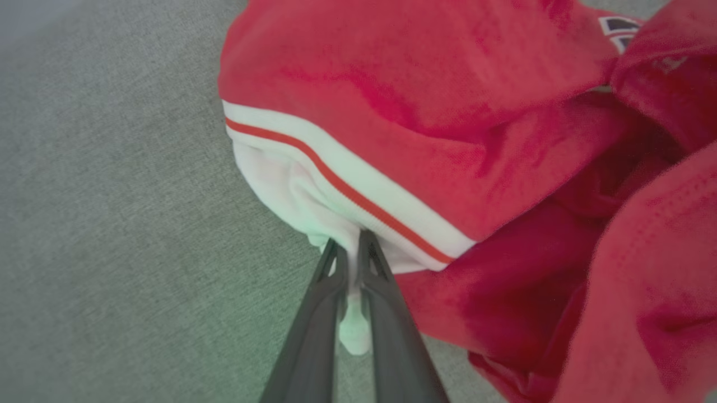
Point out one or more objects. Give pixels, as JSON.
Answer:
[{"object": "garment", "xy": [425, 112]}]

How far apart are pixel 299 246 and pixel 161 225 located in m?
0.074

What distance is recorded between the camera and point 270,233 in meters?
0.140

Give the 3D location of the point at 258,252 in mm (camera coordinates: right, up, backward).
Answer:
(-49, -29, -139)

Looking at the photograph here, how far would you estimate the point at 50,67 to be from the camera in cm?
15.9

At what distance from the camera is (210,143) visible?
14.8 cm

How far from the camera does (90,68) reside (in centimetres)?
15.9

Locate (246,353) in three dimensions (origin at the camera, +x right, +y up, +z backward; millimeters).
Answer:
(-53, -78, -134)

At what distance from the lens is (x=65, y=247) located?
14.2cm

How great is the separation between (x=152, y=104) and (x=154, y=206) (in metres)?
0.059

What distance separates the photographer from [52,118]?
0.154 metres

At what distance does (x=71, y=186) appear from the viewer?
5.78 inches

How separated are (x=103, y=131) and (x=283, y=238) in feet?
0.400

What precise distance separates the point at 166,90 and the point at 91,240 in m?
0.091

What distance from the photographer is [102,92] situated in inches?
6.14
